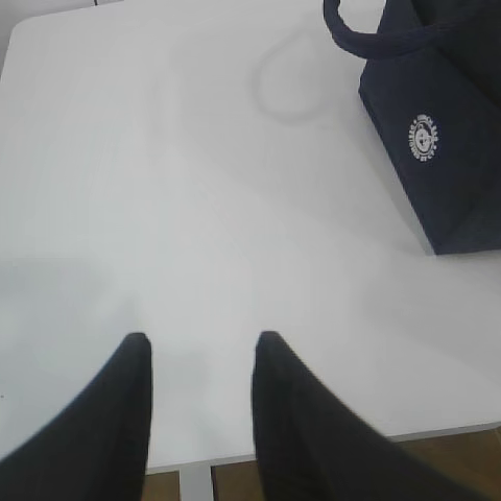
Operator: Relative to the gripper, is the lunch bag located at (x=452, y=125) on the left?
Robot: no
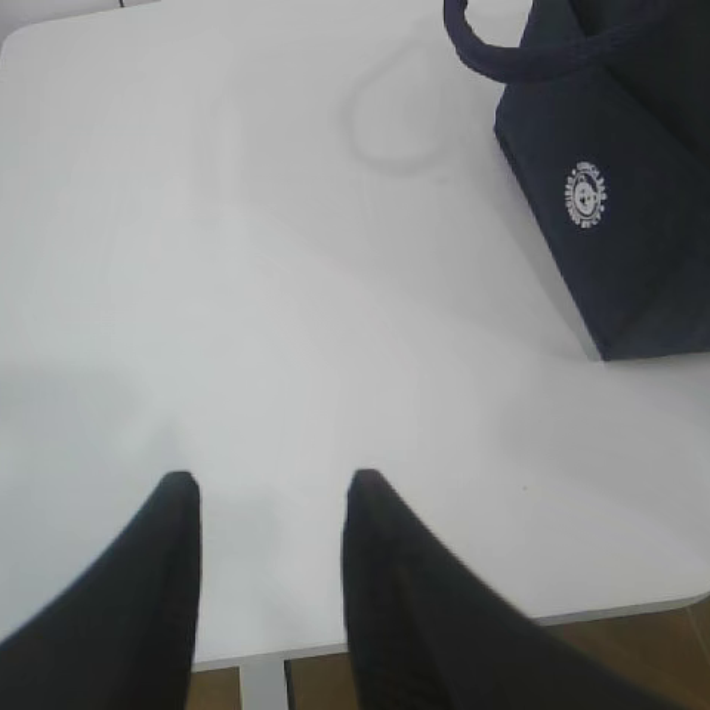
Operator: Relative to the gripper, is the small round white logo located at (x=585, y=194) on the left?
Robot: no
